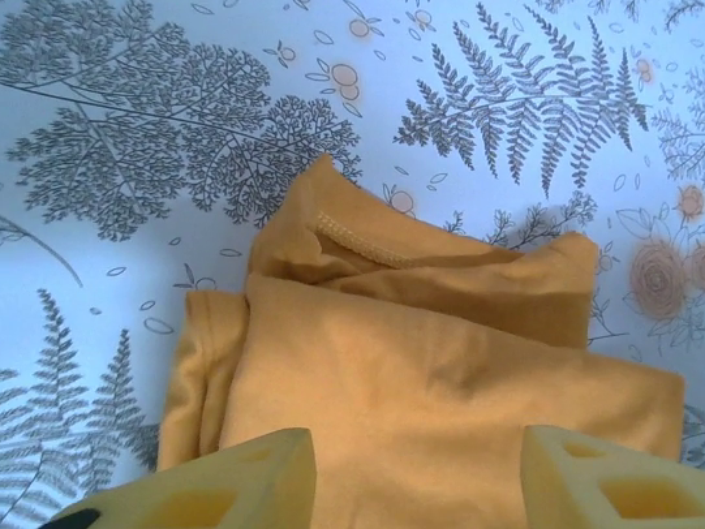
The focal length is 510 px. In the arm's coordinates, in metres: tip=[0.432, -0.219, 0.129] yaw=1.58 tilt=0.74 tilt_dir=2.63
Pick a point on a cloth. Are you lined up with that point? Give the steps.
Cloth: pixel (400, 338)
Going straight down, the gripper lands at: (319, 410)
Gap right in the image ≈ 0.026 m
Gap up in the image ≈ 0.023 m
Image right, in the arm's axes = (cos(yaw), sin(yaw)) = (cos(1.58), sin(1.58)) = (-0.009, 1.000)
Image up, in the arm's axes = (-sin(yaw), cos(yaw)) = (-1.000, -0.009)
Move = gap right · image right + gap up · image up = 0.026 · (-0.009, 1.000) + 0.023 · (-1.000, -0.009) = (-0.023, 0.026) m
New position = tip + move = (0.432, -0.219) + (-0.023, 0.026) = (0.409, -0.193) m
Length of the move = √((-0.023)² + 0.026²) = 0.035 m
Lined up (within 0.02 m)? 0.035 ≥ 0.02, so no
